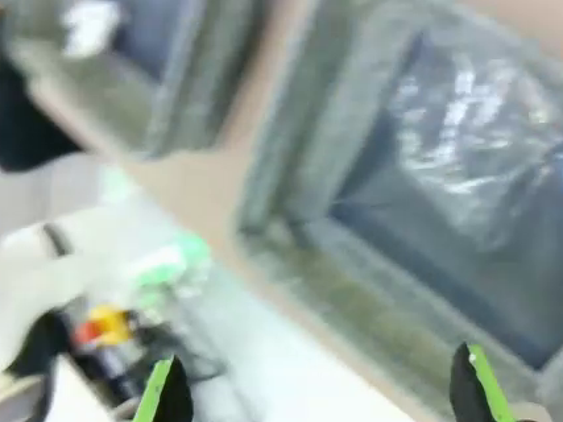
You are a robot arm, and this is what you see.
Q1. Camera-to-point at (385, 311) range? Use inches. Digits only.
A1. 14.2

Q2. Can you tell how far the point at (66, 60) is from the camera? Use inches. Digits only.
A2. 19.3

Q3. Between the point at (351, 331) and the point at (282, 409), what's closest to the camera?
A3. point at (351, 331)

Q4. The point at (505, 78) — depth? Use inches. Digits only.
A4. 10.8

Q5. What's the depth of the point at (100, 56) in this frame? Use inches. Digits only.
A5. 19.4

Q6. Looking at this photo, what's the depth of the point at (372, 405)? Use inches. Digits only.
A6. 23.2

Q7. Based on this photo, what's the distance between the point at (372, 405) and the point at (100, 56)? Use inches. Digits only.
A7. 21.2

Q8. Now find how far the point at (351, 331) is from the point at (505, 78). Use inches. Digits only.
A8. 7.8

